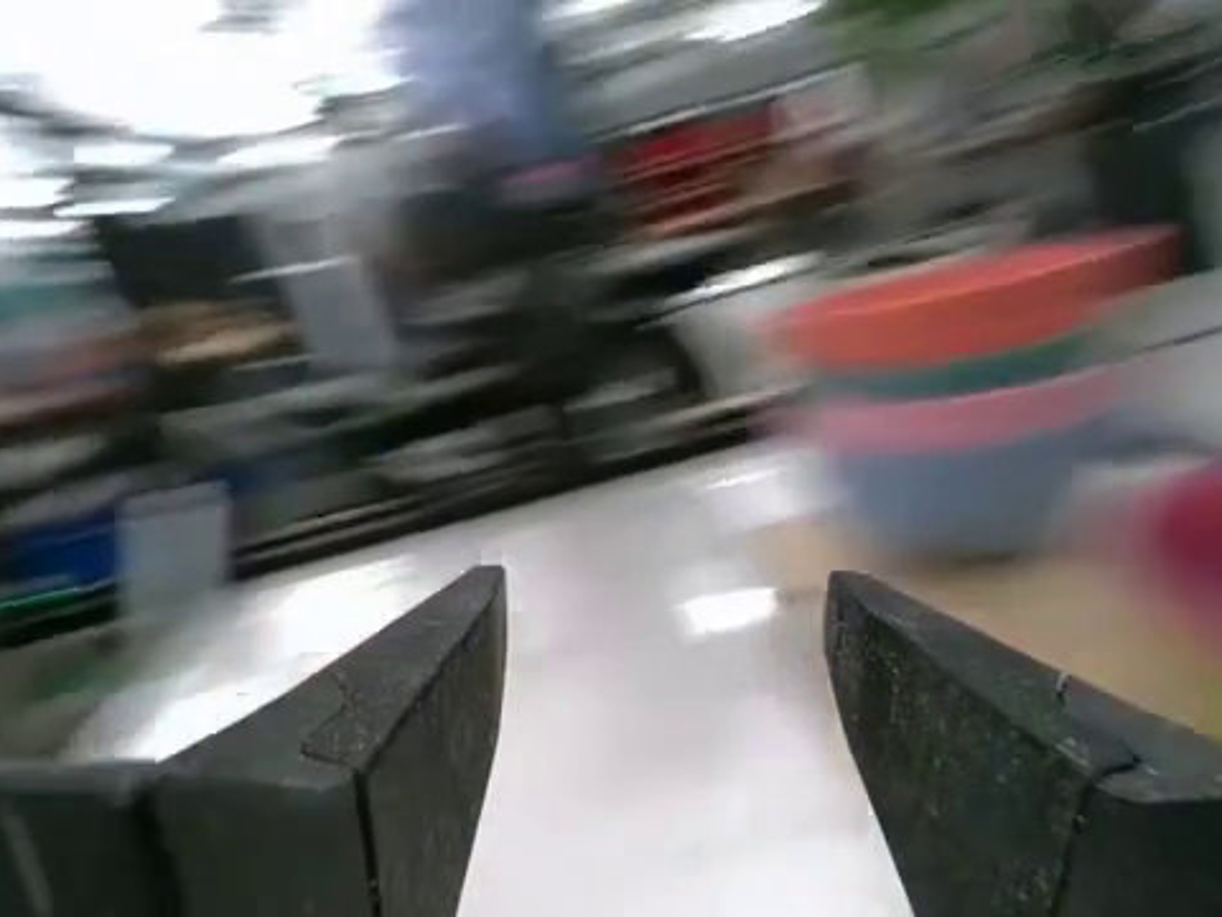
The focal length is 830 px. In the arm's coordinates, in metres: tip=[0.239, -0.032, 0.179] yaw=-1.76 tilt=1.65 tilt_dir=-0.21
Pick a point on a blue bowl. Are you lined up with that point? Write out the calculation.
Blue bowl: at (953, 500)
Going straight down, the gripper lands: below the image
Error right in the image ≈ 0.117 m
Error up in the image ≈ 0.229 m
Image right, in the arm's axes = (cos(yaw), sin(yaw)) = (cos(-1.76), sin(-1.76)) = (-0.188, -0.982)
Image up, in the arm's axes = (-sin(yaw), cos(yaw)) = (0.982, -0.188)
Move = error right × image right + error up × image up = 0.117 × (-0.188, -0.982) + 0.229 × (0.982, -0.188) = (0.203, -0.158) m
Target = tip + move = (0.239, -0.032) + (0.203, -0.158) = (0.442, -0.190) m
Distance to move = √(0.203² + (-0.158)²) = 0.257 m
Lined up (within 0.02 m)? 0.257 ≥ 0.02, so no
